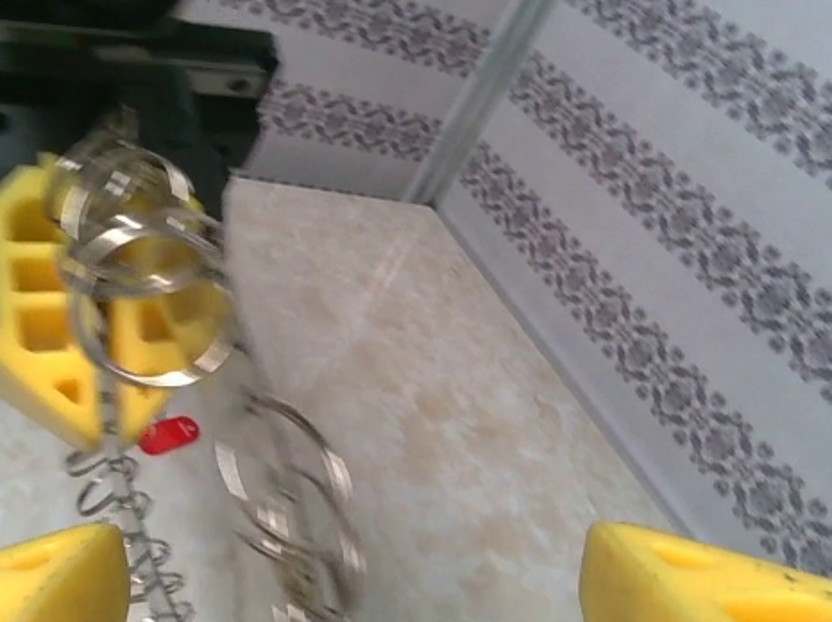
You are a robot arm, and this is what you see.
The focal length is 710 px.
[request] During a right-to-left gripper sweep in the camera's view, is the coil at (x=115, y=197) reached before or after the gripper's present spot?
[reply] after
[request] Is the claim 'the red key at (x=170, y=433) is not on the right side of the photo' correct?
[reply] yes
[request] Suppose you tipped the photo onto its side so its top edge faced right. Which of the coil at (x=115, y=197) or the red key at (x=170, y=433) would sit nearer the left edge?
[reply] the red key
